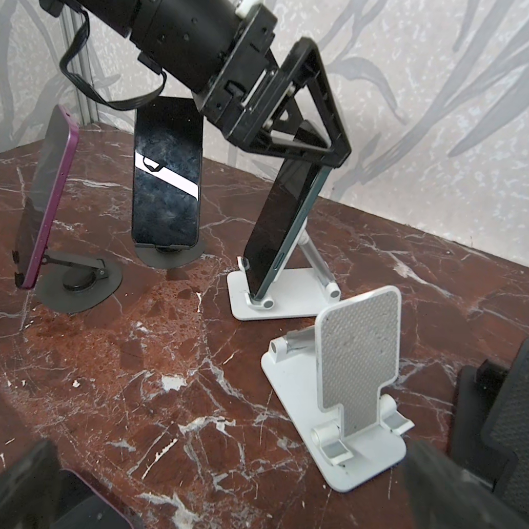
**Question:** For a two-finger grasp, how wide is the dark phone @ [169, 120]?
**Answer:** approximately 70 millimetres

